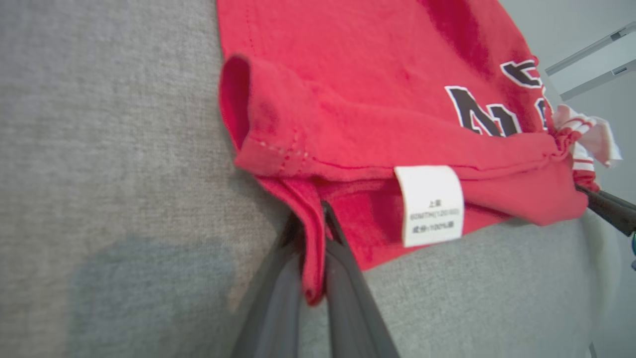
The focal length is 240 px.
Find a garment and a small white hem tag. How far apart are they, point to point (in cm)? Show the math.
Garment: at (374, 85), depth ≈ 12.7 cm
Small white hem tag: at (429, 182), depth ≈ 9.3 cm
Difference across the image ≈ 5.4 cm
Depth difference = 12.7 − 9.3 = 3.4 cm
Total distance = √(difference across the image² + depth difference²) = √(5.4² + 3.4²) = 6.4 cm
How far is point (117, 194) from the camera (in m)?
0.07
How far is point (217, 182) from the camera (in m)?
0.08
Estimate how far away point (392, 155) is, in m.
0.10
